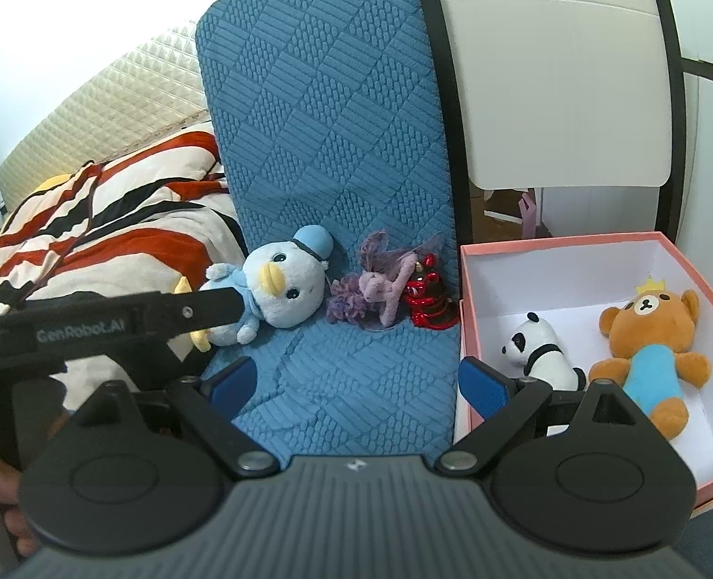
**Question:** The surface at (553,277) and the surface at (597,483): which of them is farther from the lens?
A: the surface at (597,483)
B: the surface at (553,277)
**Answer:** B

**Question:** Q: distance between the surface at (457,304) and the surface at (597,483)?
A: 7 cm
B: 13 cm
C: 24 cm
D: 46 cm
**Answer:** D

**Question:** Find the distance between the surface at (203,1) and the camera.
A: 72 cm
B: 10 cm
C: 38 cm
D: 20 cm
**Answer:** A

